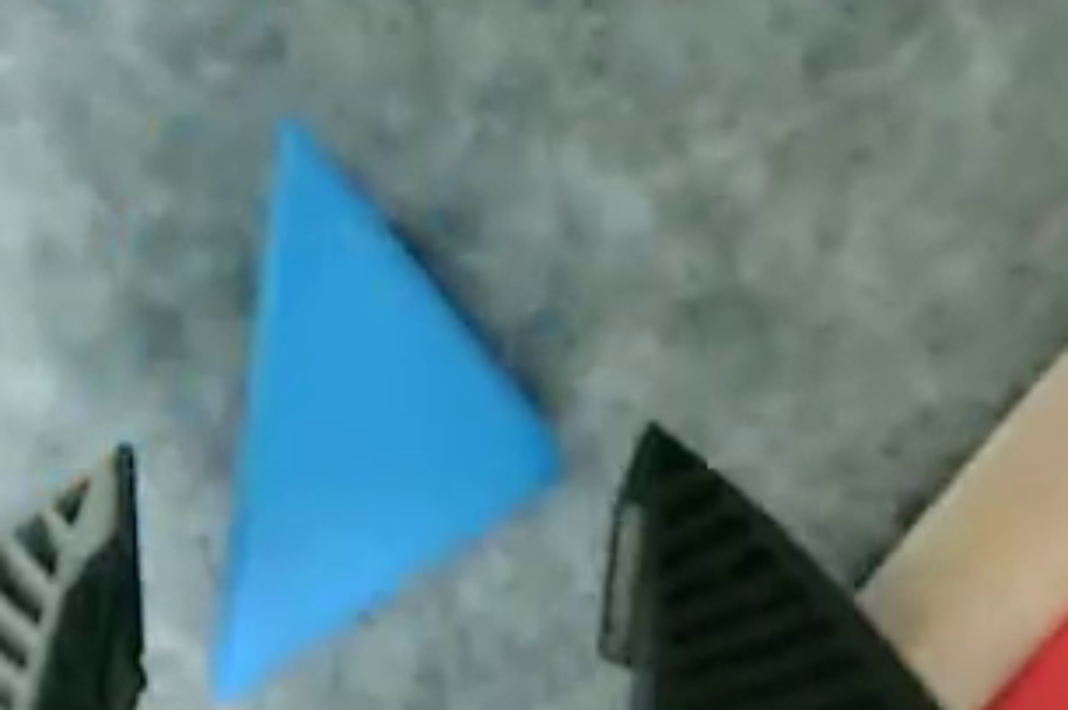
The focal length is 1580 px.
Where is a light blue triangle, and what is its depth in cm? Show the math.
Position in the image: (369, 410)
Edge pixels: (243, 407), (553, 444)
Size in the image = √((553 - 243)² + (444 - 407)²) = 312 px
Physical size ≈ 2.5 cm
Distance = focal length × physical size / size in the image = 1580 × 2.5 / 312 = 12.7 cm
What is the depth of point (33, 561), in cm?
10.9
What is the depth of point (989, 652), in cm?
12.7
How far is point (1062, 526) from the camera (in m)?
0.12
